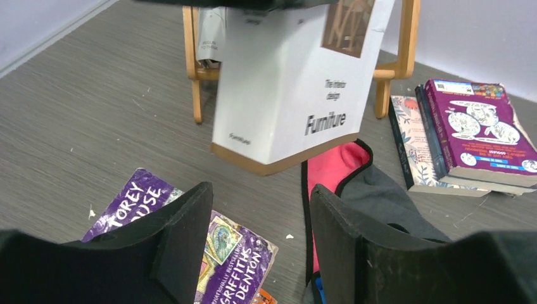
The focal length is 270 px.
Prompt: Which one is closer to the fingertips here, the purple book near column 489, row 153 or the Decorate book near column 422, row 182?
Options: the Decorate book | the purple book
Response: the Decorate book

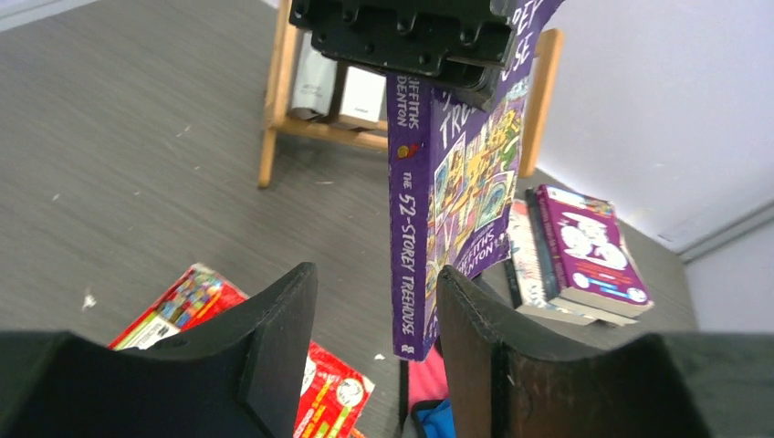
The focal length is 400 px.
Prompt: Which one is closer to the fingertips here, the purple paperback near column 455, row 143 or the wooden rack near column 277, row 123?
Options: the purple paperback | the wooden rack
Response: the purple paperback

